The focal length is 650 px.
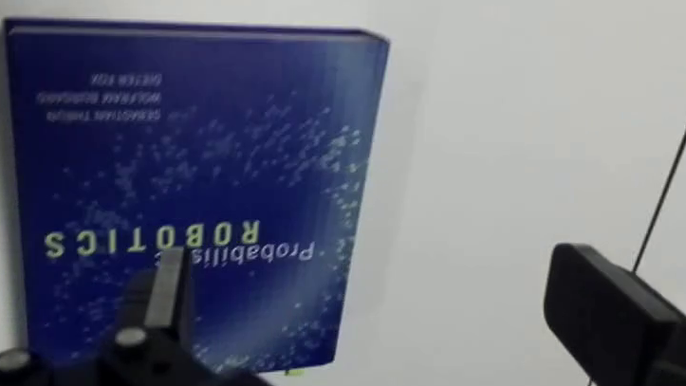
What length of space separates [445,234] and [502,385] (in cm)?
19.4

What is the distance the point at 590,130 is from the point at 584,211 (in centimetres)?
7.4

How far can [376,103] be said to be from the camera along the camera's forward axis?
396 mm

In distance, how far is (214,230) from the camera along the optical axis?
1.259ft

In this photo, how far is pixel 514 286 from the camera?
0.574 meters

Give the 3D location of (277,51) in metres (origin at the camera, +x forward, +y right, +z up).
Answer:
(0.353, -0.036, 0.077)

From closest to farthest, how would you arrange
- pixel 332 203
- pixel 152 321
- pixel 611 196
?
1. pixel 152 321
2. pixel 332 203
3. pixel 611 196

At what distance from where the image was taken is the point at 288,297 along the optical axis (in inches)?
16.90

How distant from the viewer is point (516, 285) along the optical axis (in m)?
0.574

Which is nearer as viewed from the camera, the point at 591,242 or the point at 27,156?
the point at 27,156

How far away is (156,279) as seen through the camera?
13.6cm

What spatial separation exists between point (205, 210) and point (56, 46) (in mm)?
125

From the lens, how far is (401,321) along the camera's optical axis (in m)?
0.535

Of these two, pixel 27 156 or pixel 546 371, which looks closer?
pixel 27 156

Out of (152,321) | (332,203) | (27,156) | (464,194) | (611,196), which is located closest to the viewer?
(152,321)

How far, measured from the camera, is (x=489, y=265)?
1.802 feet

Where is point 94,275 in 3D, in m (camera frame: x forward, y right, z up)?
(0.362, -0.145, -0.048)

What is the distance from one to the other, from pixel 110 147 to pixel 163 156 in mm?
30

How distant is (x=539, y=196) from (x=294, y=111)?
0.818 feet

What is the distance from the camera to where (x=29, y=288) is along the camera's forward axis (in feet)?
1.142

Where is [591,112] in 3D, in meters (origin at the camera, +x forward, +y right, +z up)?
(0.523, 0.183, 0.061)

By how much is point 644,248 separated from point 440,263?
0.209 m
